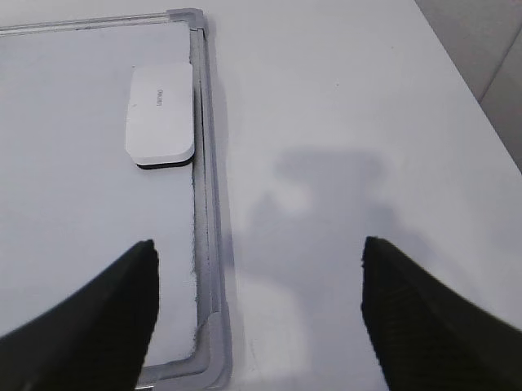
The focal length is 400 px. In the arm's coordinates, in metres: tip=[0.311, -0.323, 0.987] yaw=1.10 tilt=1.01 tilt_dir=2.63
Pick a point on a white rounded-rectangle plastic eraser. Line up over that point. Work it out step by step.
White rounded-rectangle plastic eraser: pixel (160, 112)
Going straight down, the gripper lands at: (238, 366)
Offset right in the picture ≈ -0.078 m
Offset up in the picture ≈ 0.218 m
Picture right, in the arm's axes = (cos(yaw), sin(yaw)) = (cos(1.10), sin(1.10)) = (0.454, 0.891)
Picture up, in the arm's axes = (-sin(yaw), cos(yaw)) = (-0.891, 0.454)
Move = offset right × picture right + offset up × picture up = -0.078 × (0.454, 0.891) + 0.218 × (-0.891, 0.454) = (-0.230, 0.029) m
Goal = tip + move = (0.311, -0.323) + (-0.230, 0.029) = (0.081, -0.294) m
Distance to move = √((-0.230)² + 0.029²) = 0.232 m
Lined up before the move (within 0.02 m)? 0.232 ≥ 0.02, so no
